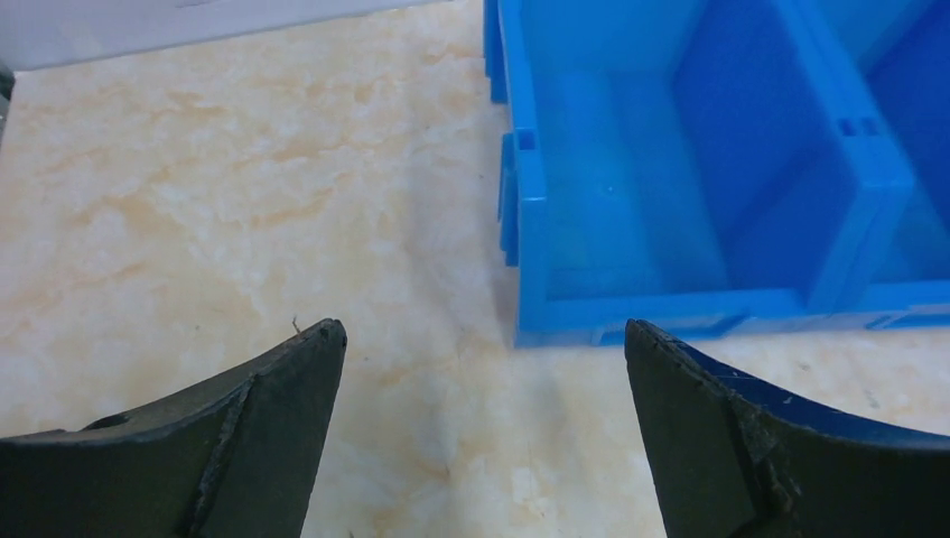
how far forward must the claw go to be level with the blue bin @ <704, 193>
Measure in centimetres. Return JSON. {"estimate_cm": 16.6}
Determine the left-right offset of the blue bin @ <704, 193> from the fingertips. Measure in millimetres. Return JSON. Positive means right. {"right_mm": 148}
